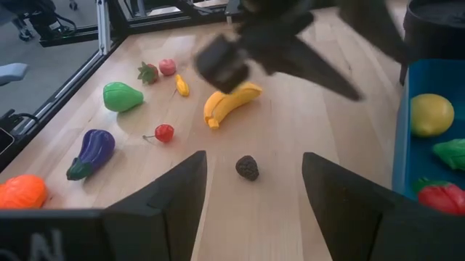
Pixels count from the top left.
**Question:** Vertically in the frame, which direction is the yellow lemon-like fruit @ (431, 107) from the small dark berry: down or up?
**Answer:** up

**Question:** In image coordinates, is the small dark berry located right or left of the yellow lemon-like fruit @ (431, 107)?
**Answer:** left

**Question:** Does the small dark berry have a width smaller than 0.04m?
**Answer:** Yes

